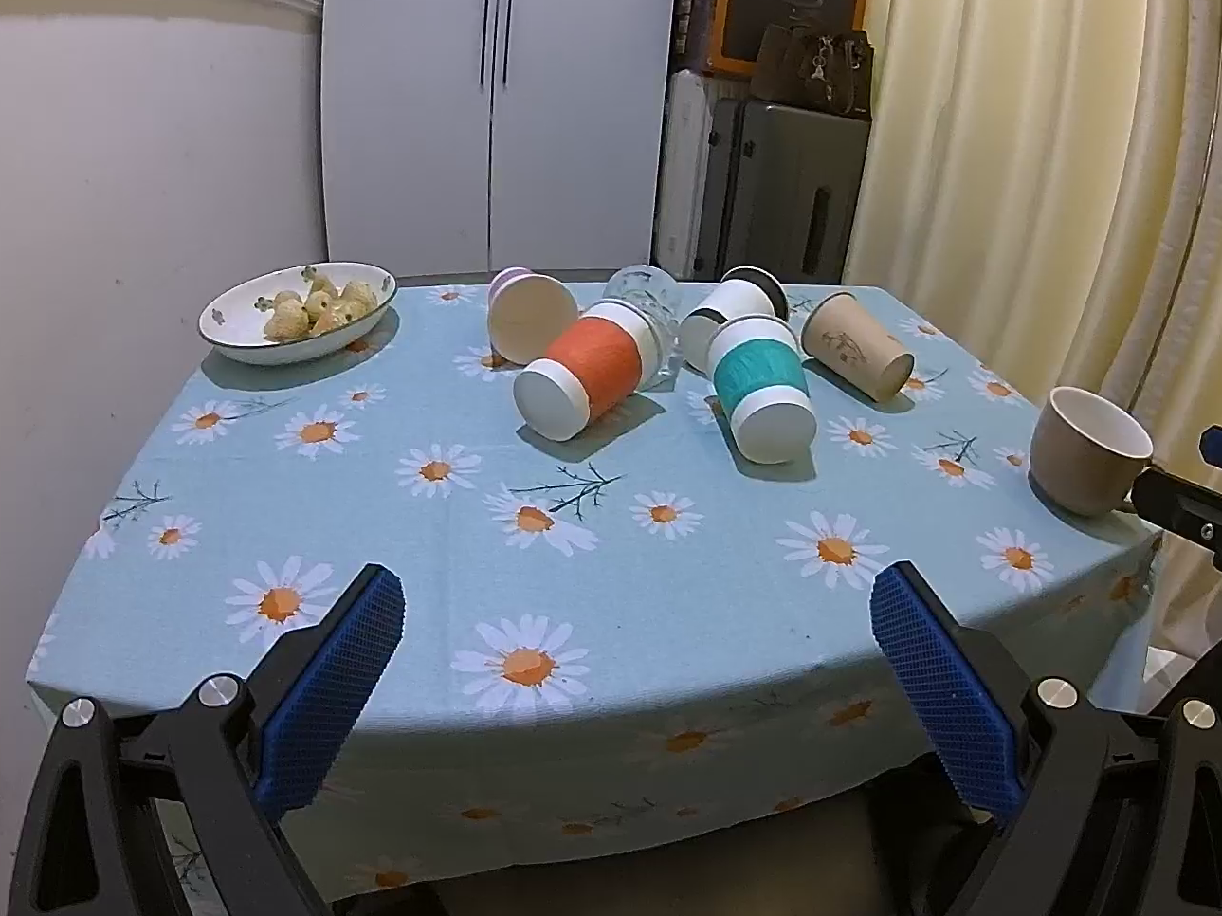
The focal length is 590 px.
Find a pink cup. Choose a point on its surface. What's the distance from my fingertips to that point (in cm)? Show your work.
Where the fingertips would meet: pixel (640, 561), depth ≈ 13.1 cm
Pink cup: pixel (530, 315), depth ≈ 45.9 cm
Forward = object depth - fingertip depth = 45.9 - 13.1 = 32.8 cm
Right of the fingertips ≈ -8.9 cm
Down from the fingertips ≈ -10.9 cm
Straight-line distance = √(forward² + right² + down²) = √(32.8² + (-8.9)² + (-10.9)²) = 35.7 cm
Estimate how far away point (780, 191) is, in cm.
127.5
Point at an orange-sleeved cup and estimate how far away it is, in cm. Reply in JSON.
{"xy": [587, 376], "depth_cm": 37.3}
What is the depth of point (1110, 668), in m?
0.344
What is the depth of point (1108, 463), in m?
0.314
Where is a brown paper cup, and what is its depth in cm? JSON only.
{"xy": [857, 348], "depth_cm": 46.8}
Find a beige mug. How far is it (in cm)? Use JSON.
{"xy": [1089, 449], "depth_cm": 32.2}
